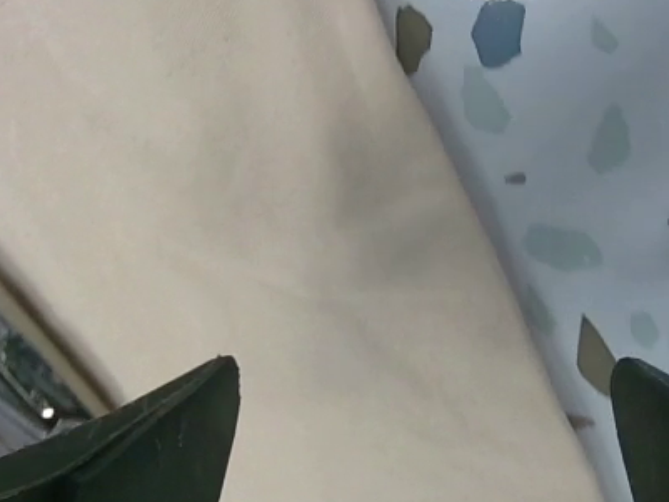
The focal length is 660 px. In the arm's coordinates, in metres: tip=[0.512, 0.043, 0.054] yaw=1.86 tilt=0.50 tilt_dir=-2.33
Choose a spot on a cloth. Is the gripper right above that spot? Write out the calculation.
Cloth: at (147, 92)
Spot straight below the gripper: (464, 299)
Gap right in the image: about -0.089 m
Gap up in the image: about 0.054 m
Image right, in the arm's axes = (cos(yaw), sin(yaw)) = (cos(1.86), sin(1.86)) = (-0.285, 0.958)
Image up, in the arm's axes = (-sin(yaw), cos(yaw)) = (-0.958, -0.285)
Move = gap right * image right + gap up * image up = -0.089 * (-0.285, 0.958) + 0.054 * (-0.958, -0.285) = (-0.026, -0.101) m
Target = tip + move = (0.512, 0.043) + (-0.026, -0.101) = (0.486, -0.058) m
Distance to move = sqrt((-0.026)^2 + (-0.101)^2) = 0.104 m
Lined up (within 0.02 m)? 0.104 >= 0.02, so no
